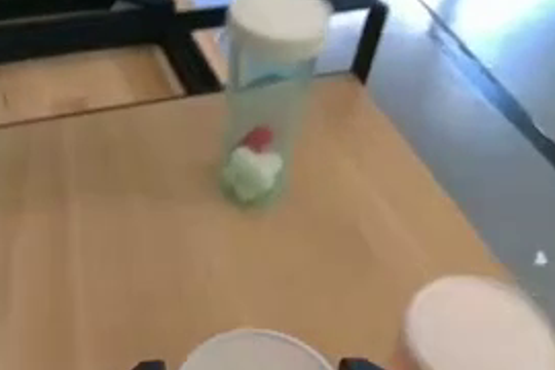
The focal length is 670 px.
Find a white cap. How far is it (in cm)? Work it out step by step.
Pixel: (280, 15)
Edge pixels: (229, 22), (327, 22)
Size in pixels = 327 − 229 = 98 px
Actual size ≈ 2.6 cm
Depth = focal length × actual size ÷ size in pixels = 670 × 2.6 ÷ 98 = 17.8 cm
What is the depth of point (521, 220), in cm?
162.9
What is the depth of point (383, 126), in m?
0.240
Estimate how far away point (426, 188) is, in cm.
22.1
